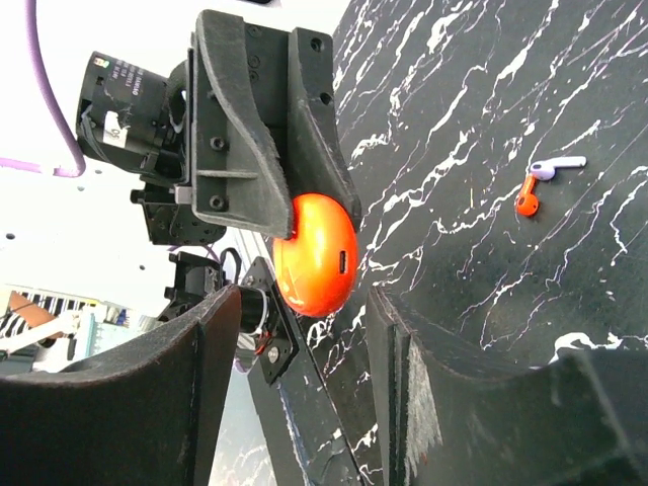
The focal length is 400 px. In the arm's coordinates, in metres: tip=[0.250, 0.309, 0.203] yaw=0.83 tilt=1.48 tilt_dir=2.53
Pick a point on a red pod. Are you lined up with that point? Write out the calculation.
Red pod: at (316, 262)
Spot straight below the gripper: (303, 291)
Error right in the image ≈ 0.012 m
Error up in the image ≈ 0.007 m
Image right, in the arm's axes = (cos(yaw), sin(yaw)) = (cos(0.83), sin(0.83)) = (0.675, 0.738)
Image up, in the arm's axes = (-sin(yaw), cos(yaw)) = (-0.738, 0.675)
Move = error right × image right + error up × image up = 0.012 × (0.675, 0.738) + 0.007 × (-0.738, 0.675) = (0.003, 0.014) m
Target = tip + move = (0.250, 0.309) + (0.003, 0.014) = (0.253, 0.323) m
Length of the move = √(0.003² + 0.014²) = 0.014 m
Lined up (within 0.02 m)? 0.014 < 0.02, so yes
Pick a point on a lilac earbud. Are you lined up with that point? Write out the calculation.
Lilac earbud: at (543, 171)
Spot straight below the gripper: (303, 291)
Error right in the image ≈ 0.041 m
Error up in the image ≈ 0.119 m
Image right, in the arm's axes = (cos(yaw), sin(yaw)) = (cos(0.83), sin(0.83)) = (0.675, 0.738)
Image up, in the arm's axes = (-sin(yaw), cos(yaw)) = (-0.738, 0.675)
Move = error right × image right + error up × image up = 0.041 × (0.675, 0.738) + 0.119 × (-0.738, 0.675) = (-0.060, 0.111) m
Target = tip + move = (0.250, 0.309) + (-0.060, 0.111) = (0.190, 0.420) m
Length of the move = √((-0.060)² + 0.111²) = 0.126 m
Lined up (within 0.02 m)? 0.126 ≥ 0.02, so no
